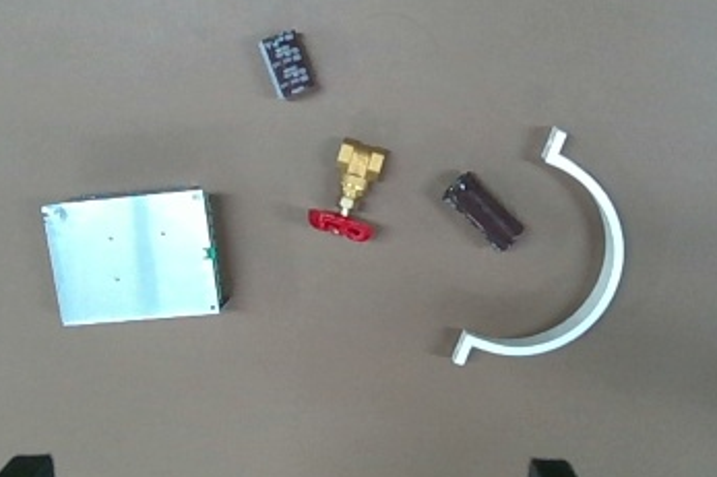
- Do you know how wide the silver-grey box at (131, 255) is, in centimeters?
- 13.2 centimeters
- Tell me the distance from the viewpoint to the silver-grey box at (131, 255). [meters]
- 0.625 meters
